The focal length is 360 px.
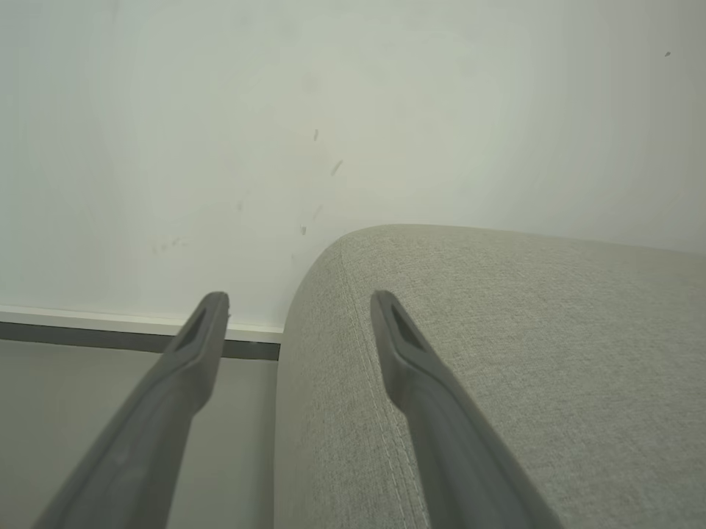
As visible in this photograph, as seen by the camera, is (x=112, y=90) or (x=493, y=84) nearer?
(x=112, y=90)

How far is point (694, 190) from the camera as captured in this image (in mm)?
553

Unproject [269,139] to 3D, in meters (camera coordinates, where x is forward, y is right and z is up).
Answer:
(0.429, -0.101, 0.149)

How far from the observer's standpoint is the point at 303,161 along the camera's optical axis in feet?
1.465

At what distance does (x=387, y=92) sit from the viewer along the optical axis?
428mm

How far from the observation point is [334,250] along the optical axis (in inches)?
12.93

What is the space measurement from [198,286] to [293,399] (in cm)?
31.8

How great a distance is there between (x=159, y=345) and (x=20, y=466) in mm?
226

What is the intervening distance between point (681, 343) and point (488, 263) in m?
0.120

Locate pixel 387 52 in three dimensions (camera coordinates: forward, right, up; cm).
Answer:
(41.1, 3.7, 23.2)

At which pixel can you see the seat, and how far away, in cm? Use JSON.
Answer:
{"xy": [540, 353], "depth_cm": 19.3}

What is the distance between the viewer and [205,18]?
365 mm

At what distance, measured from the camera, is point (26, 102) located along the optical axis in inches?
14.26

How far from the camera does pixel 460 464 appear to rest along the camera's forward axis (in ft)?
0.197

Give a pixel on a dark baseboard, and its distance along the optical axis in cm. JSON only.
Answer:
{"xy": [26, 333], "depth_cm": 48.3}

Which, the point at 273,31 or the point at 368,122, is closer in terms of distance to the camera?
the point at 273,31

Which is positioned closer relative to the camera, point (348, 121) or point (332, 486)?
point (332, 486)

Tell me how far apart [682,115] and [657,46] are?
10.3 centimetres

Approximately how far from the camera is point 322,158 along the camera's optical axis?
1.473 ft
